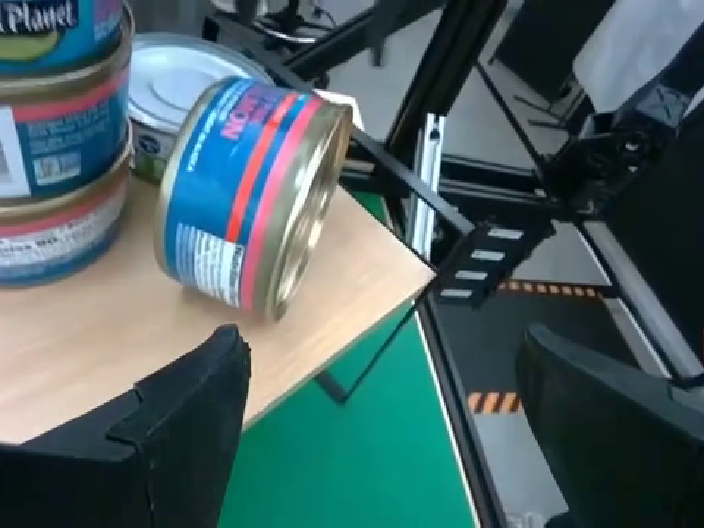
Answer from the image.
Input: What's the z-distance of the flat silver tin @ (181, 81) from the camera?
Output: From the viewpoint of this photo, the flat silver tin @ (181, 81) is 23 centimeters away.
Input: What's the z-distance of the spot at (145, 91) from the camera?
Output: From the viewpoint of this photo, the spot at (145, 91) is 22 centimeters away.
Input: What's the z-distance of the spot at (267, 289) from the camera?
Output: From the viewpoint of this photo, the spot at (267, 289) is 16 centimeters away.
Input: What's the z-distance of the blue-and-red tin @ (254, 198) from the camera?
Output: From the viewpoint of this photo, the blue-and-red tin @ (254, 198) is 15 centimeters away.
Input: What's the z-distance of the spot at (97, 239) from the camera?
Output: From the viewpoint of this photo, the spot at (97, 239) is 18 centimeters away.
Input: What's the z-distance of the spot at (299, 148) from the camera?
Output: From the viewpoint of this photo, the spot at (299, 148) is 15 centimeters away.
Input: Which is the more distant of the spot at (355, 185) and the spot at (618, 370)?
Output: Looking at the spot at (355, 185) and the spot at (618, 370), the one further back is the spot at (355, 185).
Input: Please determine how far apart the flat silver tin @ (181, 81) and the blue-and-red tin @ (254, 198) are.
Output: As the crow flies, the flat silver tin @ (181, 81) to the blue-and-red tin @ (254, 198) is 12 centimeters.
